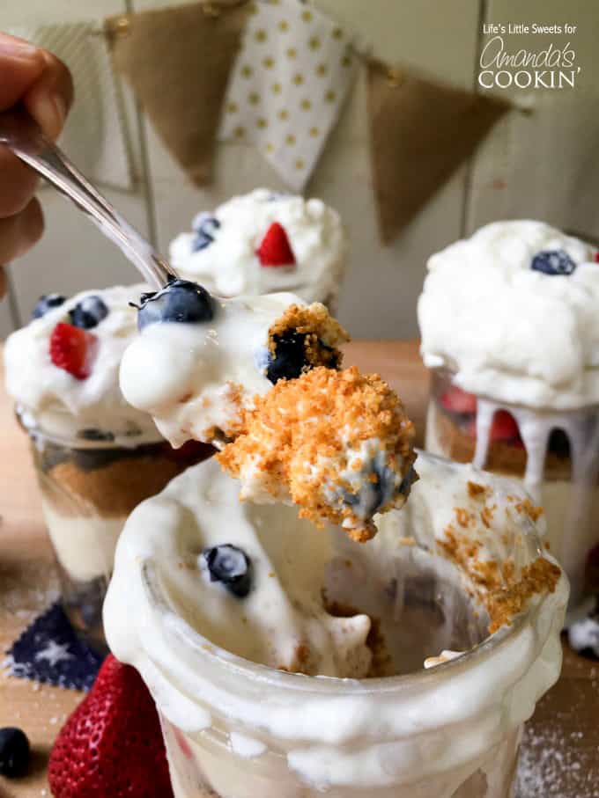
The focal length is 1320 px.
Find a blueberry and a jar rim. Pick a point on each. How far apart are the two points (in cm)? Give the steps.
Blueberry: pixel (175, 304), depth ≈ 28.9 cm
Jar rim: pixel (334, 682), depth ≈ 27.0 cm
Offset in the image plane ≈ 8.6 cm
Depth offset = 28.9 − 27.0 = 1.9 cm
Total distance = √(offset in the image plane² + depth offset²) = √(8.6² + 1.9²) = 8.8 cm
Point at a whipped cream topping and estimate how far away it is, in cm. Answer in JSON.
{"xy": [329, 710], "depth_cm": 26.9}
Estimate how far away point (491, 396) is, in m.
0.407
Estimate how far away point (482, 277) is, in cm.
42.1
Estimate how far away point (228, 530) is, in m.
0.321
